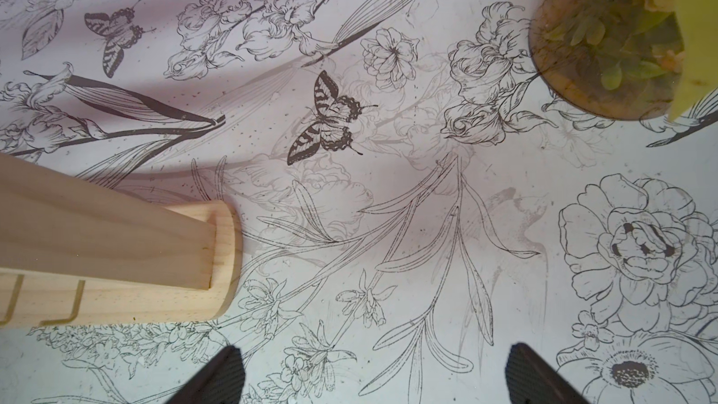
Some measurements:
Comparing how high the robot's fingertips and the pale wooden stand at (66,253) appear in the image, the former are lower.
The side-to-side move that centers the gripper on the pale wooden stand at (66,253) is 14.3 cm to the left.
